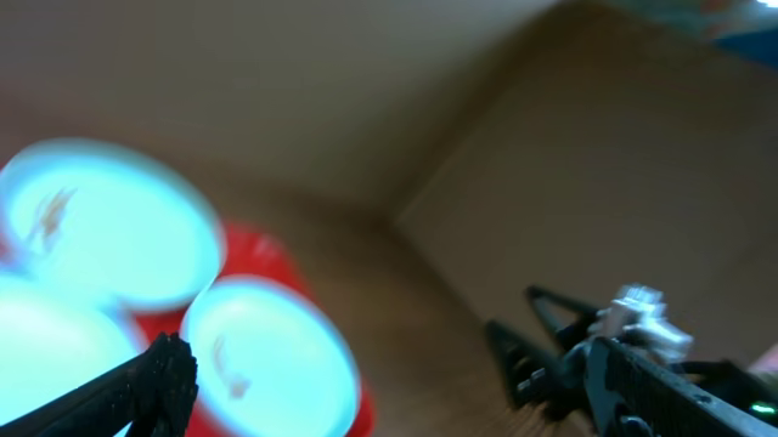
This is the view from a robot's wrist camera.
To point the jaws dead-on at the plate at x=276, y=369, how much should they move horizontally and vertically in the gripper frame? (Unit: centimetres) Count right and up as positive.

(-10.7, -21.9)

How far is it, along the gripper's heading, from the fingertips to the plate at x=276, y=369? (Unit: centimetres)

20.0

